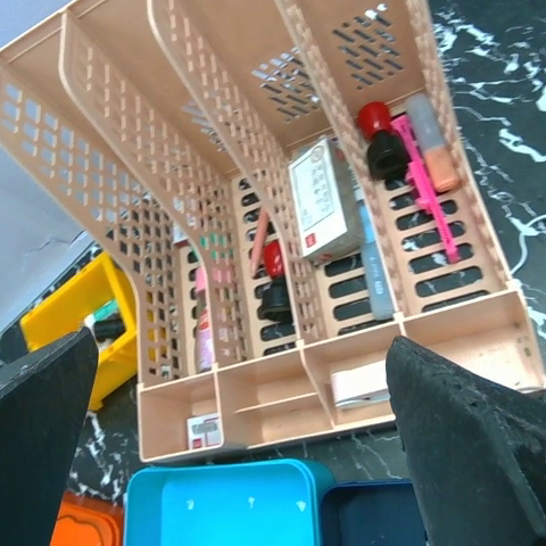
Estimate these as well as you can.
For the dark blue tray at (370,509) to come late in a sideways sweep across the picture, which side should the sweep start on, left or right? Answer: left
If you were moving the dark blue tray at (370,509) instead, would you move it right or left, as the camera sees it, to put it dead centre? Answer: left
